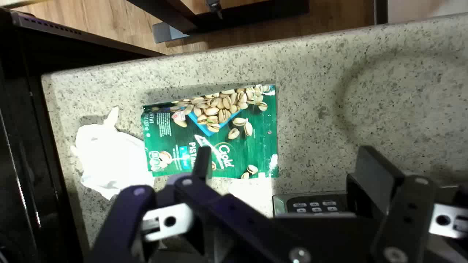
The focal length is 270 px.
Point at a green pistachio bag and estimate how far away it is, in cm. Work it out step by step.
Pixel: (252, 141)
Endpoints: (143, 134), (276, 131)
Size in pixels = sqrt((276 - 143)^2 + (134 - 131)^2) = 133 px
Actual size: about 19.5 cm
Distance from the camera = focal length * actual size / size in pixels = 270 * 19.5 / 133 = 39.6 cm
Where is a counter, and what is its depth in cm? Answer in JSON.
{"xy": [311, 91], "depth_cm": 39.6}
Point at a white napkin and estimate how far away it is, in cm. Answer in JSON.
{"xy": [113, 160], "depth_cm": 44.6}
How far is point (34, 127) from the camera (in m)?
0.416
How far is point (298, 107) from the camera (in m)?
0.401
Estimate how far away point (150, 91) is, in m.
0.421
